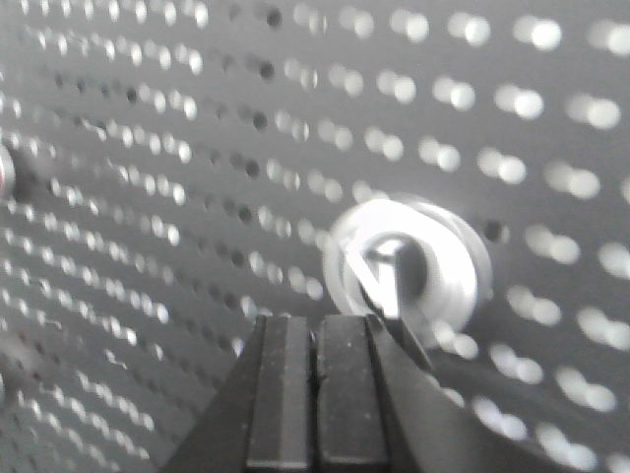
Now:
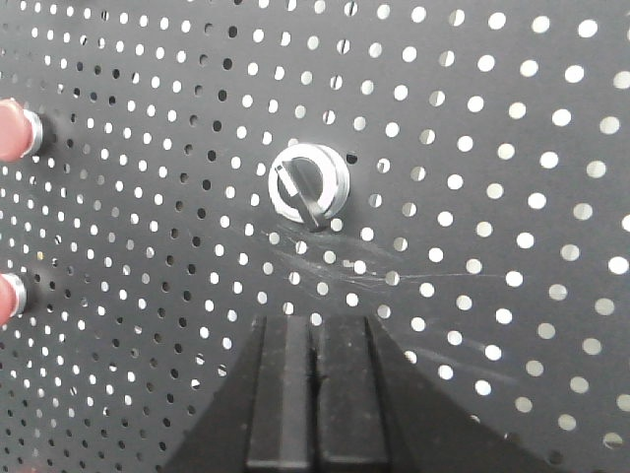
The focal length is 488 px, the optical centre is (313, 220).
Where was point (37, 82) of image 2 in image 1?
[8, 105]
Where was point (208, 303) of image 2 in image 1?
hidden
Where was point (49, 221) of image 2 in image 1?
[30, 289]
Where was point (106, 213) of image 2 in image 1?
[100, 285]
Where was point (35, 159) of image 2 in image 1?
[11, 206]
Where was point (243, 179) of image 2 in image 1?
[292, 253]
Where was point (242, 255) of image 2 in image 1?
hidden
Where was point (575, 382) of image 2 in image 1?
out of view
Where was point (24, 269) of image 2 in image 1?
[3, 348]
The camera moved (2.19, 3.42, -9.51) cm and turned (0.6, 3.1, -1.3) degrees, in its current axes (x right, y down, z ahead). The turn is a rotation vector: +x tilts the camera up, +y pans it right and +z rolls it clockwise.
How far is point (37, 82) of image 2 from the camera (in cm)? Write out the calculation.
In image 1: (8, 105)
Lens distortion: small
Without the rotation = (8, 105) rotated by (-0.6, -3.1, 1.3) degrees = (-26, 99)
Parallax in x = -26 - 37 = -63 px
Pixels from centre = -26 - 313 = -339 px
Depth = (focal length * move right - pixels from centre * move ahead) / parallax = (488 * 2.19 - (-339) * (-9.51)) / (-63) = (1068.72 - 3223.89) / (-63) = -2155.17 / (-63) = 34.2 cm
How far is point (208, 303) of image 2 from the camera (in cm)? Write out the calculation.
In image 1: hidden, so can't triangulate
Depth by eye: about 28.5 cm
